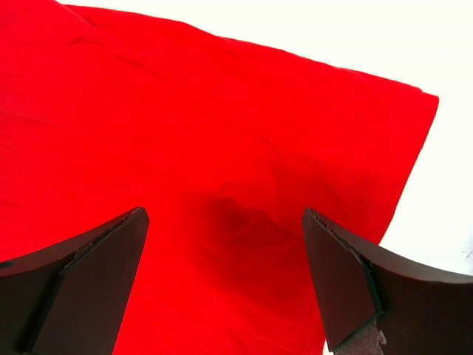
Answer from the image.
How far apart are the jaw tips and the red cloth at pixel (130,110) in inches?
About 5.6 inches.
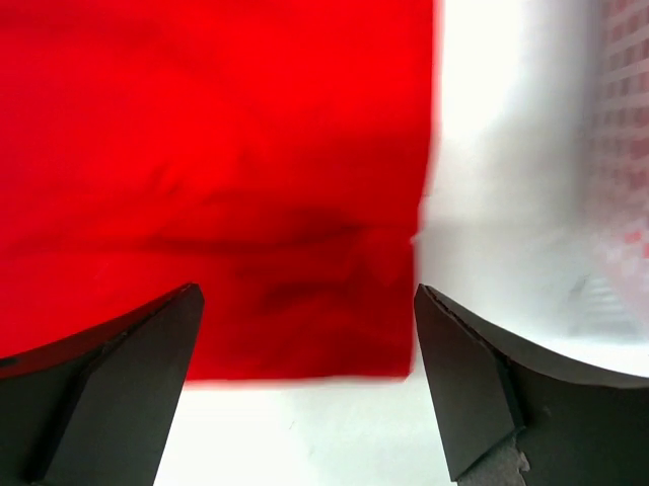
How far apart are the jaw tips and the red cloth at pixel (228,146) in inches?
About 3.4 inches.
